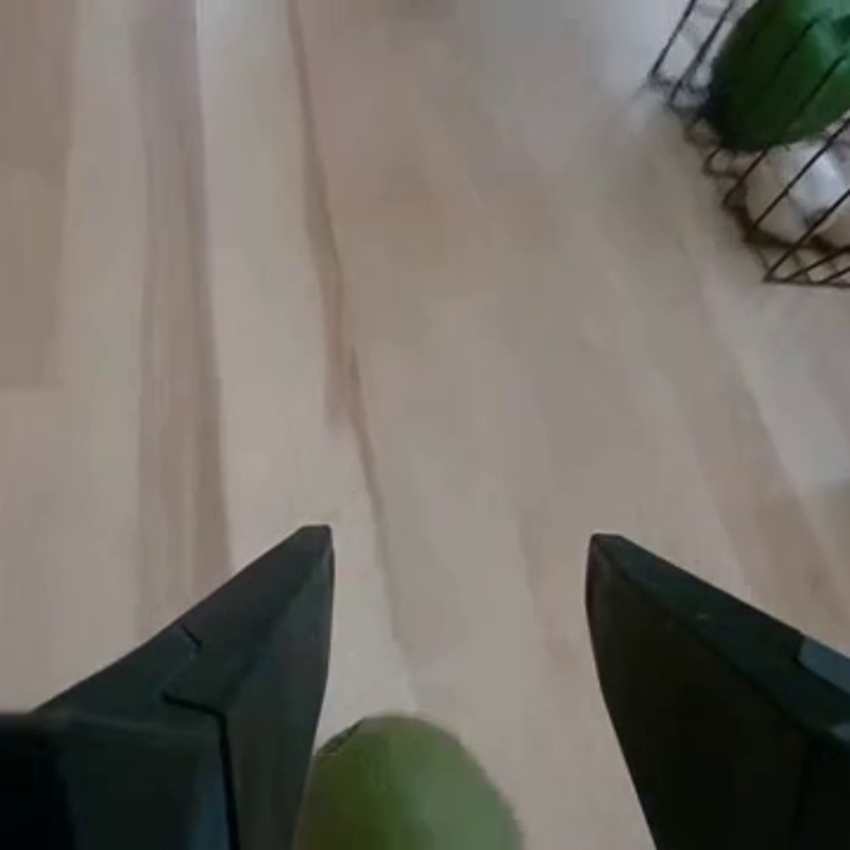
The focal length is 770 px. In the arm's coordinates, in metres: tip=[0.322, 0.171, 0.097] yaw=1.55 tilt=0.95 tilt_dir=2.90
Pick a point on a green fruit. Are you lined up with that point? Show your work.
Green fruit: pixel (400, 794)
Where the gripper would land if it went straight down: (311, 719)
Offset right in the image: about 0.011 m
Offset up in the image: about -0.022 m
Image right, in the arm's axes = (cos(yaw), sin(yaw)) = (cos(1.55), sin(1.55)) = (0.021, 1.000)
Image up, in the arm's axes = (-sin(yaw), cos(yaw)) = (-1.000, 0.021)
Move = offset right * image right + offset up * image up = 0.011 * (0.021, 1.000) + (-0.022) * (-1.000, 0.021) = (0.022, 0.011) m
Goal = tip + move = (0.322, 0.171) + (0.022, 0.011) = (0.344, 0.182) m
Distance to move = sqrt(0.022^2 + 0.011^2) = 0.025 m
Lined up (within 0.02 m)? 0.025 >= 0.02, so no
